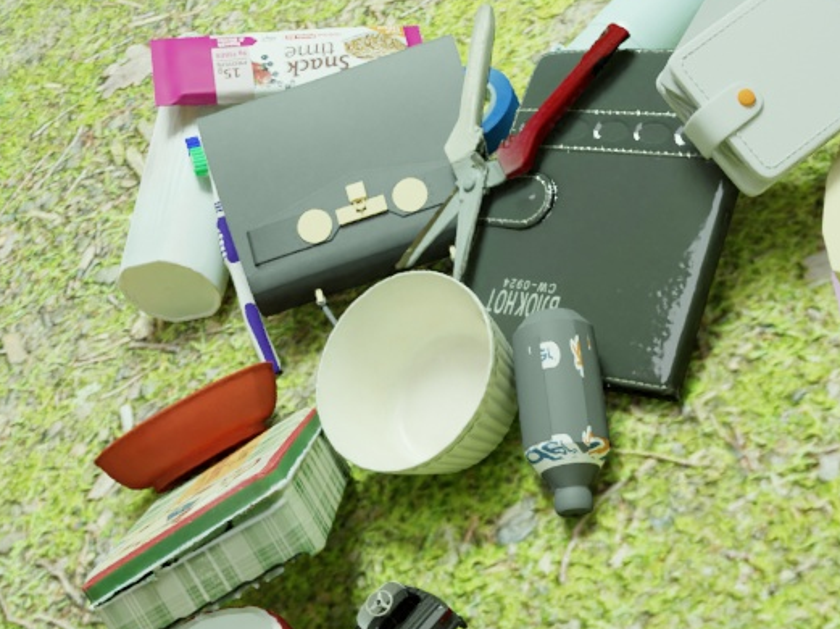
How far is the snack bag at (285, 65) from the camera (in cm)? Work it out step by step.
Edges: (151, 59), (422, 41)
Actual size across the line of sight ≈ 19.3 cm
Apparent size = √((422 - 151)² + (59 - 41)²) = 272 px
Focal length ≈ 1480 px
Depth = focal length · actual size / apparent size = 1480 · 19.3 / 272 = 105.0 cm
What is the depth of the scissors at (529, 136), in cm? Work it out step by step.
Edges: (626, 27), (452, 274)
Actual size across the line of sight ≈ 18.4 cm
Apparent size = √((626 - 452)² + (274 - 27)²) = 302 px
Depth = focal length · actual size / apparent size = 1480 · 18.4 / 302 = 90.2 cm
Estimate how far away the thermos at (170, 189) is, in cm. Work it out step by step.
Edges: (172, 37), (172, 322)
Actual size across the line of sight ≈ 20.6 cm
Apparent size = 322 - 37 = 285 px
Depth = focal length · actual size / apparent size = 1480 · 20.6 / 285 = 107.0 cm
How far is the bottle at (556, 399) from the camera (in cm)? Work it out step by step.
Edges: (549, 308), (575, 515)
Actual size across the line of sight ≈ 11.1 cm
Apparent size = √((575 - 549)² + (515 - 308)²) = 209 px
Depth = focal length · actual size / apparent size = 1480 · 11.1 / 209 = 78.6 cm
